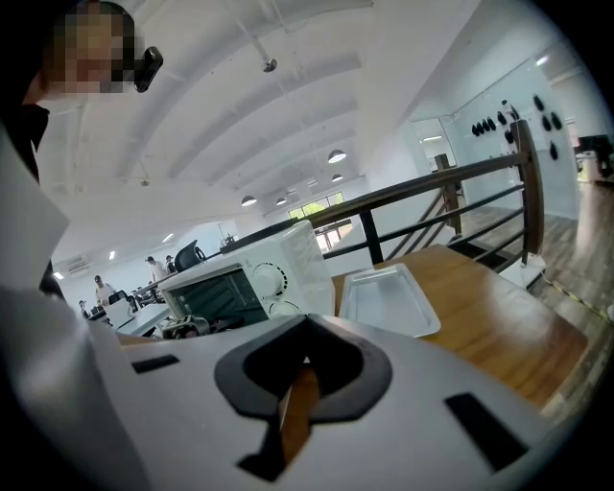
<question>whats closer to the camera point (202,135) or point (186,180)
Tell me briefly.</question>
<answer>point (202,135)</answer>
<question>Estimate the camera's range to point (190,275). Measure in feet. Answer in a sentence.</question>
<answer>The depth is 0.8 feet.</answer>
<question>Estimate the distance between the camera and point (237,150). Measure in feet. Answer in a sentence.</question>
<answer>That's 11.2 feet.</answer>
<question>Does the gap between the lens and point (273,140) exceed 5 feet?</question>
<answer>Yes</answer>
<question>I need the actual distance from point (202,135) to point (306,124), not the on-screen one. Measure in feet. Answer in a sentence.</question>
<answer>My estimate is 8.7 feet.</answer>
<question>Compute the depth of point (306,124) in camera coordinates. Measure in feet. Tell me briefly.</question>
<answer>Depth: 10.8 feet.</answer>
